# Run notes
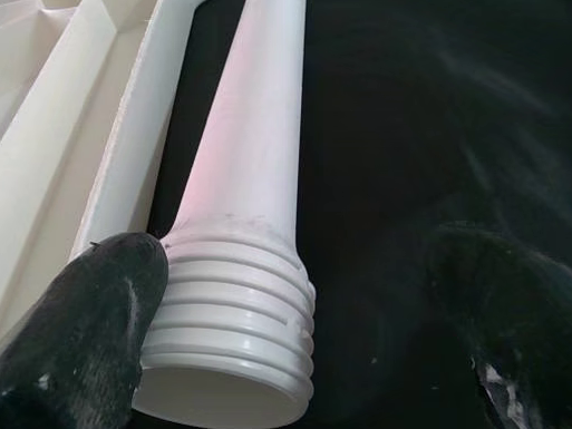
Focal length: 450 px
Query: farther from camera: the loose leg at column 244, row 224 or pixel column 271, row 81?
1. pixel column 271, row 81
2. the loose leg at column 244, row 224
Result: 1
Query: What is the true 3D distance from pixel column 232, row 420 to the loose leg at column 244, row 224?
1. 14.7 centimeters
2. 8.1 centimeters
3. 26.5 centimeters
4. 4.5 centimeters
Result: 4
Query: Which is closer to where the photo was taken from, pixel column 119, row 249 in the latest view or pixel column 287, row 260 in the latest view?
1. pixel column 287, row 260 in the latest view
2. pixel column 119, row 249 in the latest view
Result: 2
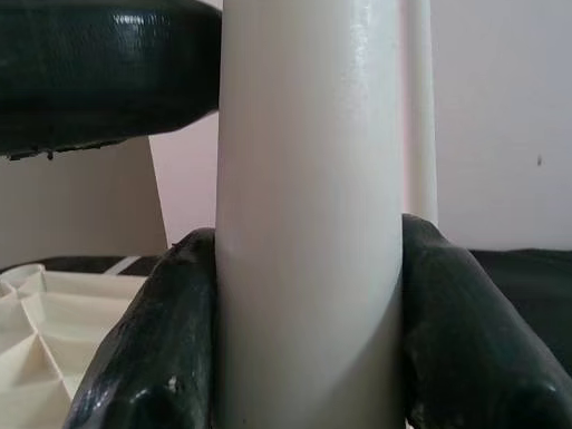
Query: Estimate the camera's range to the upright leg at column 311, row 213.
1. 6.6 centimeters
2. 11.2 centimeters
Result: 1
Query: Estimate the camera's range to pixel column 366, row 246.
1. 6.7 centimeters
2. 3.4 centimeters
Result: 1
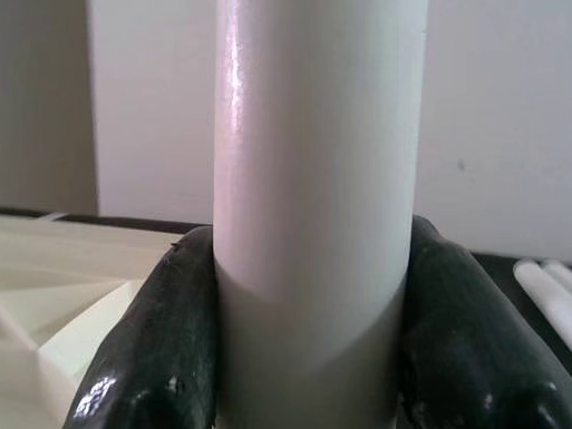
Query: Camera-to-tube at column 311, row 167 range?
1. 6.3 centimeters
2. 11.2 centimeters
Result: 1
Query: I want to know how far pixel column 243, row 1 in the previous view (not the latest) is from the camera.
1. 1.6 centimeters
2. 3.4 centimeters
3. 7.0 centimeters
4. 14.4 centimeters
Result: 3
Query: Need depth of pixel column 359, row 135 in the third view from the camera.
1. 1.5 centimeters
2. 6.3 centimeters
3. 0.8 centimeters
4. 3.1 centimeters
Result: 2
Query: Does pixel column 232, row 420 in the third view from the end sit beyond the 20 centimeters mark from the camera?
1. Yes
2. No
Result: 2
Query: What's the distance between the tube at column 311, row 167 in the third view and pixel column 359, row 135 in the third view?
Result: 0.8 centimeters
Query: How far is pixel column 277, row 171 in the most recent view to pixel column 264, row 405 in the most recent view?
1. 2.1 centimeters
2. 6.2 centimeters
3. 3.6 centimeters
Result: 3
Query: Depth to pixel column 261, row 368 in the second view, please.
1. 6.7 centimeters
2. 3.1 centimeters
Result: 1
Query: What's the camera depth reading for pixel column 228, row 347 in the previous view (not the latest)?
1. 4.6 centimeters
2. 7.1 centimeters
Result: 2
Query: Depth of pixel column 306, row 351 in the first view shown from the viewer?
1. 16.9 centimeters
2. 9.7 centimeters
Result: 2
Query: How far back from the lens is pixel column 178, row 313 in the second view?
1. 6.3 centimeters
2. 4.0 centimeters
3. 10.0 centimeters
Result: 1
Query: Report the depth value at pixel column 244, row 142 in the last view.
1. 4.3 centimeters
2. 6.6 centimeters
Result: 2
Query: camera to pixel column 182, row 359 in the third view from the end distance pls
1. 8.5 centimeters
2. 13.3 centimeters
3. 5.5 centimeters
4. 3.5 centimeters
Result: 1
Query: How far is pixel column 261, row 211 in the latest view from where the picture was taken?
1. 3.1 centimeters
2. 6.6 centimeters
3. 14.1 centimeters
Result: 2
